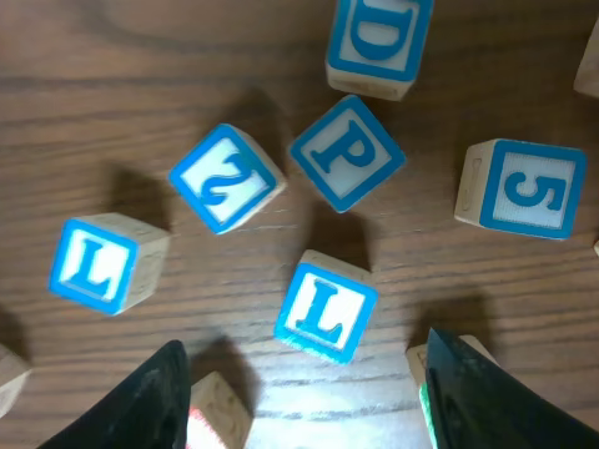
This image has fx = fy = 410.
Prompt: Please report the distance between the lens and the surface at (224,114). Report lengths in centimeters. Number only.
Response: 17.2

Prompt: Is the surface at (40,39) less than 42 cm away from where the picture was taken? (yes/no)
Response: Yes

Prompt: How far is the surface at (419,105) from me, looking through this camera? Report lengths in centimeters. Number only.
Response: 16.4

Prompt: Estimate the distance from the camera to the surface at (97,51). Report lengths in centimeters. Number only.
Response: 17.6

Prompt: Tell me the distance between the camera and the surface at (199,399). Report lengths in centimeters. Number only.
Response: 15.8

